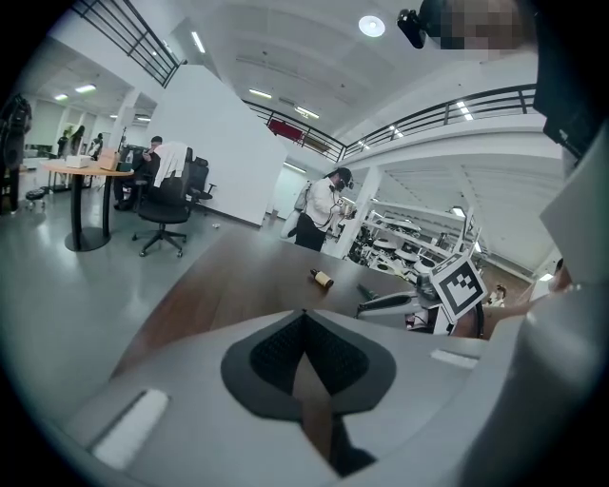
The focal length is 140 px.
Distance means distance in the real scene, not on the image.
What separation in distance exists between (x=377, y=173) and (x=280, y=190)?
3.73m

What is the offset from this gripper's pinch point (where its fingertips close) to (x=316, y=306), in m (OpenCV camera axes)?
(0.023, 0.096, 0.187)

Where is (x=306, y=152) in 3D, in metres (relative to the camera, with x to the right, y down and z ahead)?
(0.155, -2.922, 4.450)

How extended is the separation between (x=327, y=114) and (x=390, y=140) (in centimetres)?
480.1

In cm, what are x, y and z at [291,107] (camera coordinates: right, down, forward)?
(-53.2, -661.4, 569.8)

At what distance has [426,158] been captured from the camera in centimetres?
151.3

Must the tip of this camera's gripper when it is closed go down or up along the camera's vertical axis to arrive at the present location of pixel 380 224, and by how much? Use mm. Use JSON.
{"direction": "up", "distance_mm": 311}

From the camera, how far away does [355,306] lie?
0.35 meters

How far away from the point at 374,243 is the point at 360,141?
367.1 cm

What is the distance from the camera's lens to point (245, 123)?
2.61 m

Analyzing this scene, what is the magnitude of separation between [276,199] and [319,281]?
17.956ft

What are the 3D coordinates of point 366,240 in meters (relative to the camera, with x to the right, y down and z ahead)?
(1.195, 0.027, 2.533)

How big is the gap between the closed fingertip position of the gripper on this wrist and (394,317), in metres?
0.15

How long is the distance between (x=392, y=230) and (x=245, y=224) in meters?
3.10

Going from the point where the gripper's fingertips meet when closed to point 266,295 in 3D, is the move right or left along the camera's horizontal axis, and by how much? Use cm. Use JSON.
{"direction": "left", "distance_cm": 7.8}

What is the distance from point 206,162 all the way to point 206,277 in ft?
11.54

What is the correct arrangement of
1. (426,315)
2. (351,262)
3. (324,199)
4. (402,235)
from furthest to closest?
(402,235) → (324,199) → (351,262) → (426,315)

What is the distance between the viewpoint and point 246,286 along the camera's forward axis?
0.27m

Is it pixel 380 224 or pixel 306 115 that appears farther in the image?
pixel 306 115

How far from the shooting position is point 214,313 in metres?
0.18

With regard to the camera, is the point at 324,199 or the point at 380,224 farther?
the point at 380,224

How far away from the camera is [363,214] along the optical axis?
2815 millimetres

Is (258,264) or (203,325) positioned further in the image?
(258,264)

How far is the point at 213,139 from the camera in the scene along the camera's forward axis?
253.0 centimetres

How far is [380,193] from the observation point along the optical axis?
4746mm

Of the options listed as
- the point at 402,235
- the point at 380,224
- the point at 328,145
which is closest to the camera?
the point at 402,235

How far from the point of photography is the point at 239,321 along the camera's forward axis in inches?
7.27
